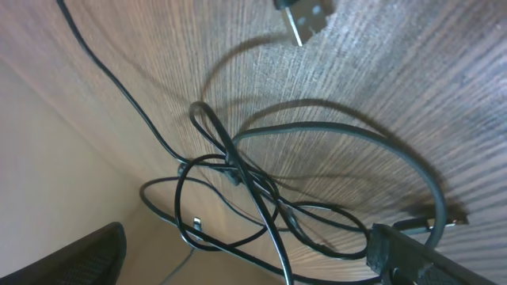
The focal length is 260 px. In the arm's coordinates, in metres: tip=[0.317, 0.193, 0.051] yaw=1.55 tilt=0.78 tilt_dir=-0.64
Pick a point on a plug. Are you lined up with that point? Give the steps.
Plug: pixel (303, 15)
Spot straight below the gripper: (316, 119)
Error right in the image ≈ -0.014 m
Error up in the image ≈ 0.050 m
Image right, in the arm's axes = (cos(yaw), sin(yaw)) = (cos(1.55), sin(1.55)) = (0.021, 1.000)
Image up, in the arm's axes = (-sin(yaw), cos(yaw)) = (-1.000, 0.021)
Move = error right × image right + error up × image up = -0.014 × (0.021, 1.000) + 0.050 × (-1.000, 0.021) = (-0.050, -0.013) m
Target = tip + move = (0.317, 0.193) + (-0.050, -0.013) = (0.267, 0.180) m
Distance to move = √((-0.050)² + (-0.013)²) = 0.052 m
Lined up (within 0.02 m)? 0.052 ≥ 0.02, so no
